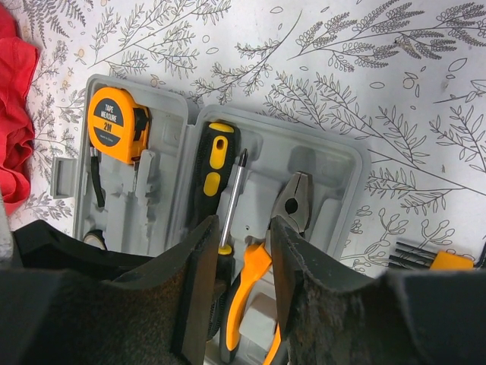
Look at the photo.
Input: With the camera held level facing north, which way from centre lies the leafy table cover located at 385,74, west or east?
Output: east
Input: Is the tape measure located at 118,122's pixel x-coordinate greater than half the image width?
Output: no
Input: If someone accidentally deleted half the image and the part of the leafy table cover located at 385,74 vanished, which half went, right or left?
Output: right
